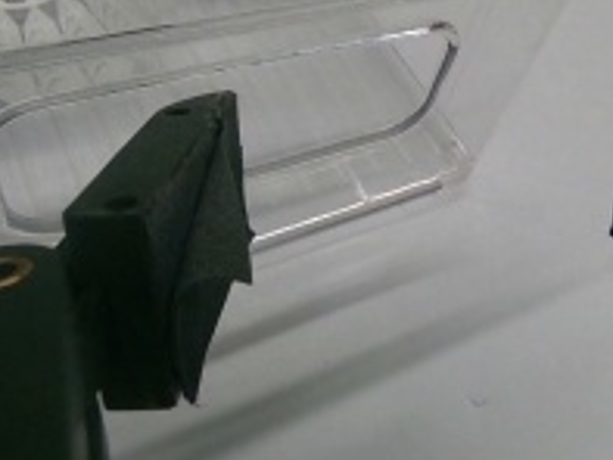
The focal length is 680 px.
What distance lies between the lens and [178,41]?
0.325 ft

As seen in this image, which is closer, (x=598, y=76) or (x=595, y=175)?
(x=595, y=175)

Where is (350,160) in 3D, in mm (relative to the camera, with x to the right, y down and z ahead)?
(13, -20, 188)

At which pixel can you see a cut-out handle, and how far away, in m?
(328, 97), 0.200 m

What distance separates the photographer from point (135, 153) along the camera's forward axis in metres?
0.09

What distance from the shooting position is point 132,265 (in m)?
0.08

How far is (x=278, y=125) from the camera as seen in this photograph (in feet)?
0.63

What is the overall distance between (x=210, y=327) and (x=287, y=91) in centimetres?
11.6

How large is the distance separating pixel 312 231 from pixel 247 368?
0.04m

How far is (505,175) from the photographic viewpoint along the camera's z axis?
0.20m

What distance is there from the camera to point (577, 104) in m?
0.22

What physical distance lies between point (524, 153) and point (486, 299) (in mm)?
55

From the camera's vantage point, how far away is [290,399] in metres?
0.15

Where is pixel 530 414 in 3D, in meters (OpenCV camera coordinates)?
(0.053, 0.044, 0.156)

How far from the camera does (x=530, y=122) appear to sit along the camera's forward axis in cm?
20.9

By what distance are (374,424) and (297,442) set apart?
0.057 feet

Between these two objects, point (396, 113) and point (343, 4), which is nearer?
point (343, 4)

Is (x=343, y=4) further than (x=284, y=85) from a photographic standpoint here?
No
